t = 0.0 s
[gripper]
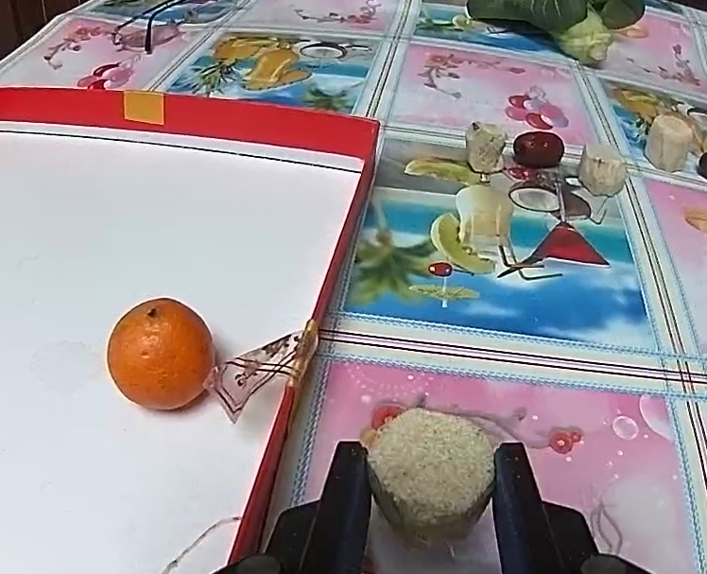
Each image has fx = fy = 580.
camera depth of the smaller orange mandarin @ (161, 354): 0.154 m
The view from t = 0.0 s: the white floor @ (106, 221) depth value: 0.234 m
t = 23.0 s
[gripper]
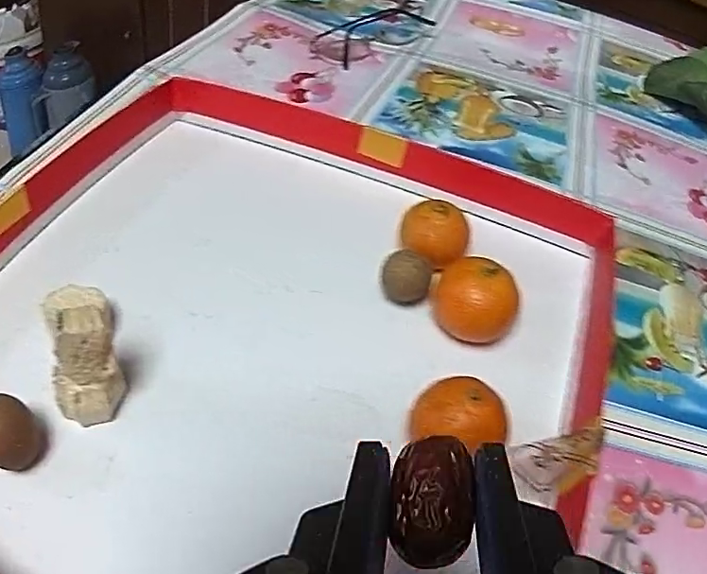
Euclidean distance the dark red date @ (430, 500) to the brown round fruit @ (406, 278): 0.130 m
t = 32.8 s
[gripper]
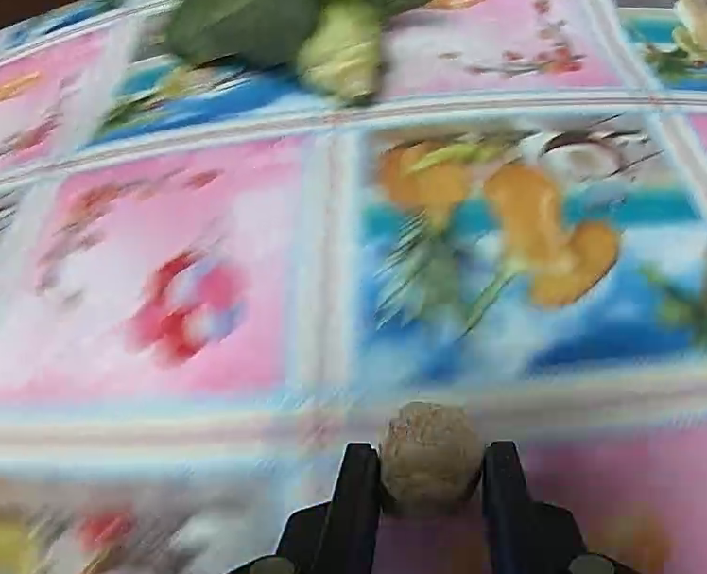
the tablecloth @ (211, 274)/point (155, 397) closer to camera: point (155, 397)
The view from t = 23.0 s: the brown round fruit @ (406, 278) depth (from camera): 0.226 m
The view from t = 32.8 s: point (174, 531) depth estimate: 0.133 m
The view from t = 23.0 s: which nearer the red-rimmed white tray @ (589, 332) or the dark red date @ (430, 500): the dark red date
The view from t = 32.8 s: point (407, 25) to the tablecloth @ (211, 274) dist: 0.184 m
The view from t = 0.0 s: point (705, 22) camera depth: 0.466 m
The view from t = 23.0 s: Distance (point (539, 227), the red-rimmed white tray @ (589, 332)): 0.070 m
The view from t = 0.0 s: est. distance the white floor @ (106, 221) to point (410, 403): 0.150 m
